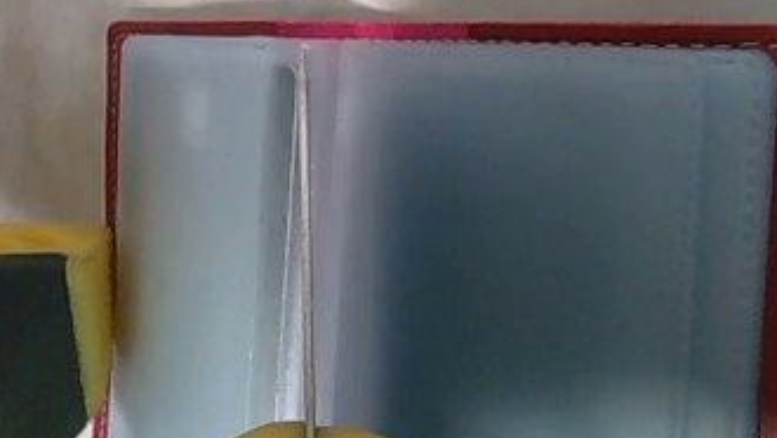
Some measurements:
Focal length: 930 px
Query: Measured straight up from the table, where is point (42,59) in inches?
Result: 0.0 inches
